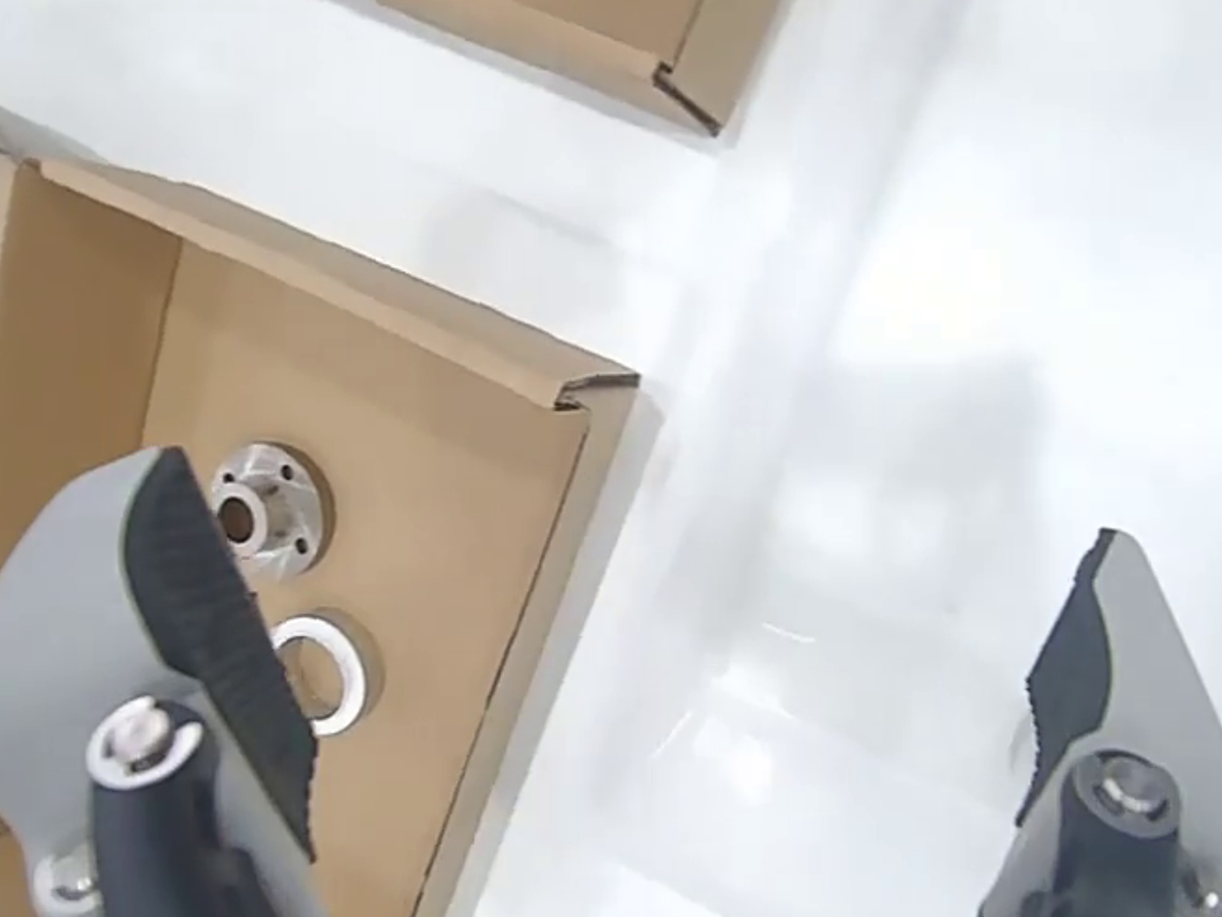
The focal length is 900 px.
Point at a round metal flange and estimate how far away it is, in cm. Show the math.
Position in the image: (265, 490)
Edges: (241, 448), (303, 571)
Size in the image = √((303 - 241)² + (571 - 448)²) = 138 px
Real size ≈ 5.5 cm
Distance = focal length · real size / size in the image = 900 · 5.5 / 138 = 35.9 cm
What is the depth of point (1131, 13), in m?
0.247
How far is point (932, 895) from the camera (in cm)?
30.1
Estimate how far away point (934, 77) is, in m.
0.265
